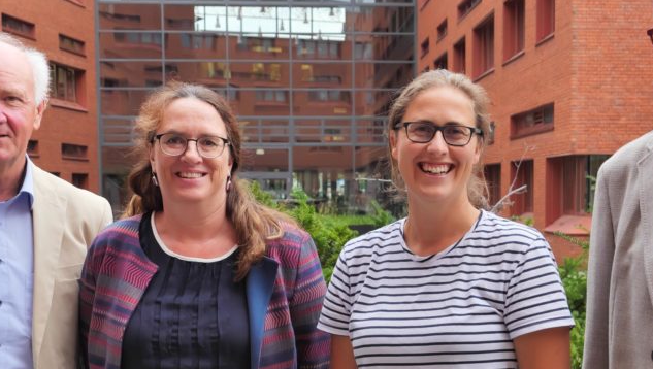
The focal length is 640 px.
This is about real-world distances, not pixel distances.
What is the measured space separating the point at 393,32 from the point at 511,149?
1279 centimetres

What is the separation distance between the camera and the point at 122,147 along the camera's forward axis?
28279 mm

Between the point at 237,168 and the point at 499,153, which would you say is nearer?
the point at 237,168

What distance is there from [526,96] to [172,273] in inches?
592

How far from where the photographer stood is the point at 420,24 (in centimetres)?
2821

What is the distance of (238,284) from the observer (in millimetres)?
2418

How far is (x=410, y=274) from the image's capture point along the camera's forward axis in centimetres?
200

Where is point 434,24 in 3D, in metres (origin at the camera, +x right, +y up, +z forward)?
(4.41, 6.52, 25.70)

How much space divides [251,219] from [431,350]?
3.12ft

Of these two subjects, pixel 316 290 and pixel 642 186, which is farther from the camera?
pixel 316 290

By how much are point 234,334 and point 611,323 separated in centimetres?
133

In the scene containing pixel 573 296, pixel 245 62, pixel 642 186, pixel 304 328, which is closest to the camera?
pixel 642 186

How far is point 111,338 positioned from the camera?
2320 mm

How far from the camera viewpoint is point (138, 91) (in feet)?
93.1

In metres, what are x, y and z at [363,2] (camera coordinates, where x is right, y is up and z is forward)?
(1.64, 8.00, 27.89)

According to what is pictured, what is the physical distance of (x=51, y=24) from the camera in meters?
26.1

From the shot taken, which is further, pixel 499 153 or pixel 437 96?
pixel 499 153

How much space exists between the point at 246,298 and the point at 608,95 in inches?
500

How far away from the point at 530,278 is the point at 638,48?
42.9 feet

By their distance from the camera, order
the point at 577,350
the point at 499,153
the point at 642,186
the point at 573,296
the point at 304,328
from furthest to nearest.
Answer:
the point at 499,153, the point at 573,296, the point at 577,350, the point at 304,328, the point at 642,186

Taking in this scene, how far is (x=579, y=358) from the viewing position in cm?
416

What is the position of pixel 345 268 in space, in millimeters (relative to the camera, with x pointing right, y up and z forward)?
(64, -281, 2159)

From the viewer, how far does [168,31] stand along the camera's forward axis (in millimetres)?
27514
